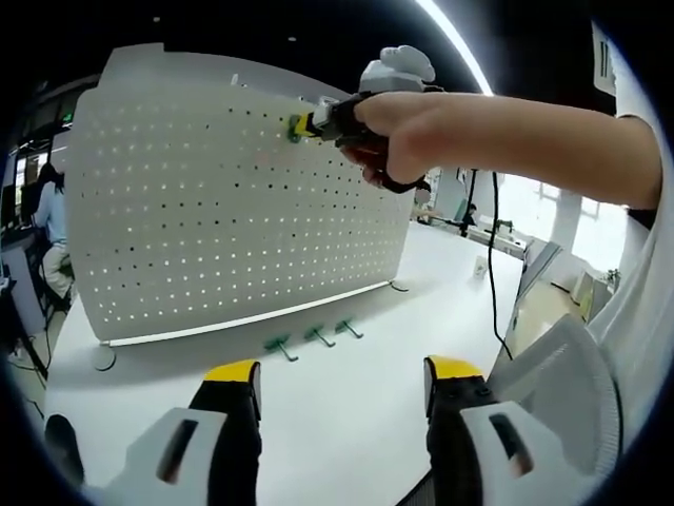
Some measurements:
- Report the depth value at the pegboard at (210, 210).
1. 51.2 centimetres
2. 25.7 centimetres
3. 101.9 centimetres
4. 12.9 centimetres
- 2
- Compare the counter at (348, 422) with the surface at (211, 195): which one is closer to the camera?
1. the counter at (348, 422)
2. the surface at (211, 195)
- 1
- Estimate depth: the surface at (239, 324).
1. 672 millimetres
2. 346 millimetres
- 2
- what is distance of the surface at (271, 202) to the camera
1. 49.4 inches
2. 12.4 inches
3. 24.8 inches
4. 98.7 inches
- 2
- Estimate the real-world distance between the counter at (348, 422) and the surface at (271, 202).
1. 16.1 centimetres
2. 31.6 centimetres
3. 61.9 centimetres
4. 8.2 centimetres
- 2
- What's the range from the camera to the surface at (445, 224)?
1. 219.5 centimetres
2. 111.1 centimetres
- 1
